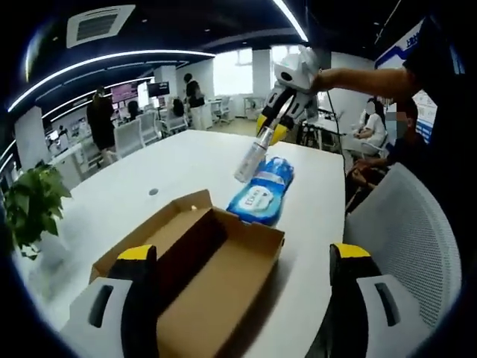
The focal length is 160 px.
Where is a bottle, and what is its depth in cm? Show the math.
Location: (256, 154)
Edge pixels: (239, 181), (272, 129)
Size in the image = √((272 - 239)² + (181 - 129)²) = 62 px
True size ≈ 12.2 cm
Distance from the camera = focal length · true size / size in the image = 160 · 12.2 / 62 = 31.5 cm
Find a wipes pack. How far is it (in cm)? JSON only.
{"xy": [257, 203], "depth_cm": 39.9}
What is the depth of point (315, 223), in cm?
37.0
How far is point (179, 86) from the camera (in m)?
5.788
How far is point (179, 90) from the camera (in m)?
5.948
